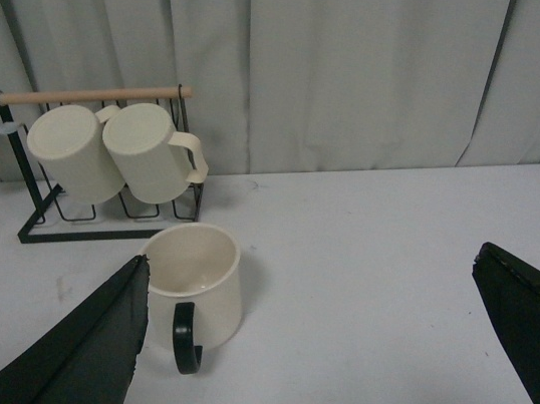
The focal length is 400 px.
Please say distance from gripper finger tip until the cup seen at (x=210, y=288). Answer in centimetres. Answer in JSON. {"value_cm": 23.7}
